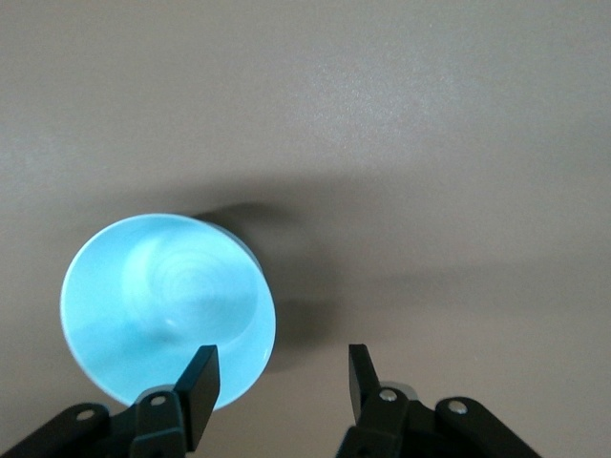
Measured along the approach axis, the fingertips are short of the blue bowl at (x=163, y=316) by 0.087 metres.
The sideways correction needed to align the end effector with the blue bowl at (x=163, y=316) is 0.087 metres left.
